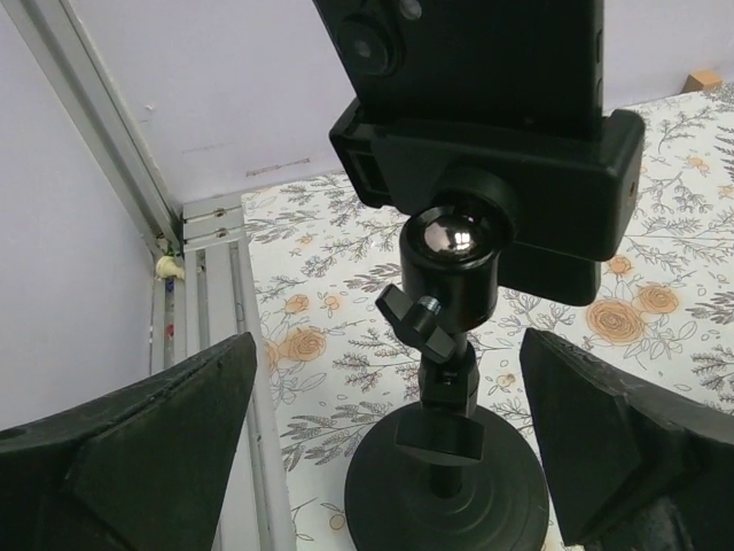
Prompt: What depth does the camera see point (x=475, y=309) at? Tell me briefly.
Response: About 134 mm.

Prompt: distance camera the phone stand @ (x=444, y=346)
Tell me briefly.
Response: Estimated at 125 mm.

Prompt: Which one's further back, point (x=718, y=419) or point (x=103, y=60)? Answer in a sentence.
Response: That would be point (x=103, y=60).

Prompt: closer one? point (x=393, y=382) / point (x=268, y=178)
Answer in a sentence.
Response: The closer one is point (x=393, y=382).

Prompt: Is the distance from the camera to point (x=540, y=92) smaller than the distance from the camera to point (x=641, y=54)? True or false?
Response: true

Prompt: Measure point (x=268, y=178) to the phone stand @ (x=444, y=346), straight line. Tell me briefly.
Response: Straight line: 409 mm.

Prompt: How far apart are point (x=641, y=54) and point (x=103, y=60) in real space, point to point? Tell me briefly.
Response: Approximately 506 mm.

